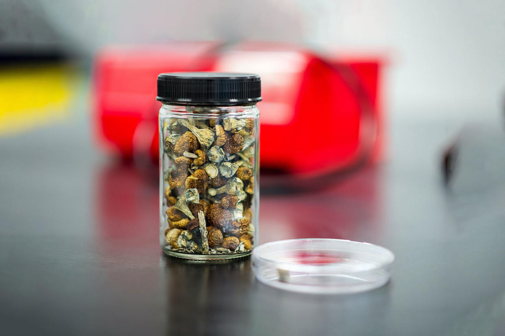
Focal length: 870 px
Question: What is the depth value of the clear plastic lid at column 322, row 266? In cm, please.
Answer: 55.6

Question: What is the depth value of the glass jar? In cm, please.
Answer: 57.4

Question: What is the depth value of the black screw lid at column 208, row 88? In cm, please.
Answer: 56.6

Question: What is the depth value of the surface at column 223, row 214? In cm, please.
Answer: 57.7

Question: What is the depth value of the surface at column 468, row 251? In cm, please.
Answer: 62.2

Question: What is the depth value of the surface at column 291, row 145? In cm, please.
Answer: 82.5

